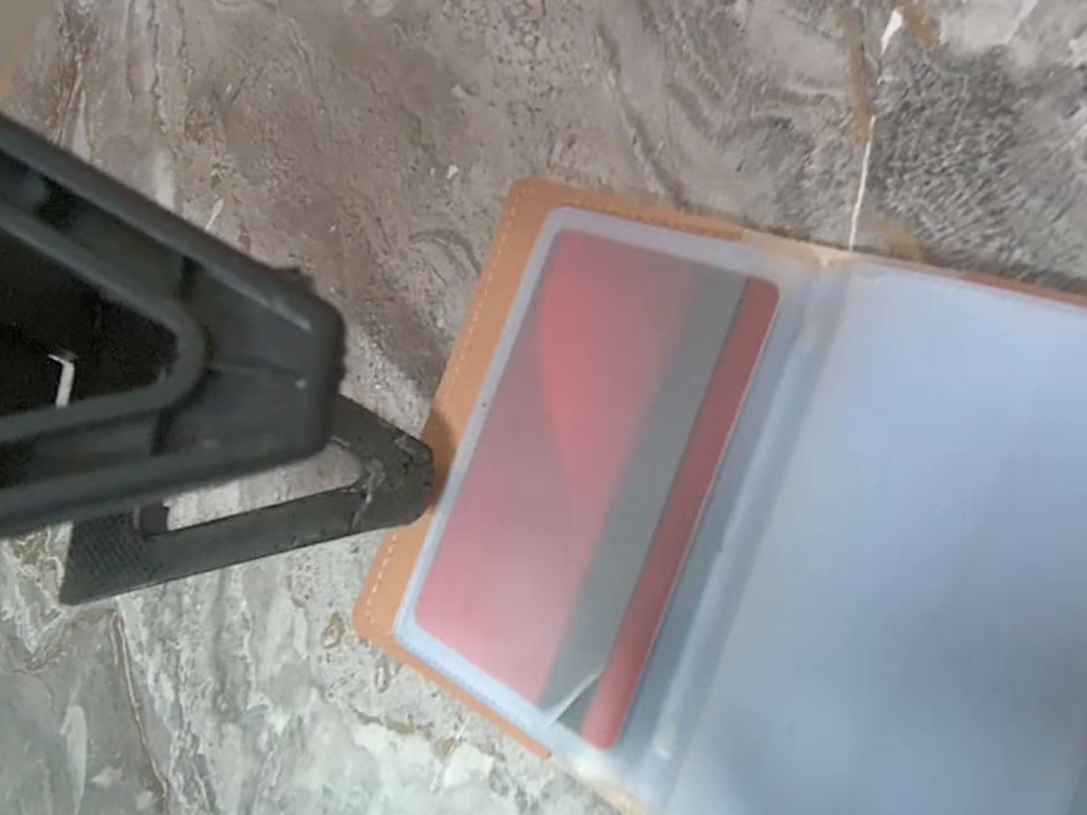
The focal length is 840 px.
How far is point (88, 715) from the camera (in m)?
0.259
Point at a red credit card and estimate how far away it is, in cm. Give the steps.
Location: (592, 461)
Endpoints: (507, 688), (668, 252)
Size in pixels = sqrt((668 - 507)**2 + (688 - 252)**2) = 465 px
Actual size ~ 8.5 cm
Depth = focal length * actual size / size in pixels = 840 * 8.5 / 465 = 15.4 cm
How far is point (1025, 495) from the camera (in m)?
0.123
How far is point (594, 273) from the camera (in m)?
0.172
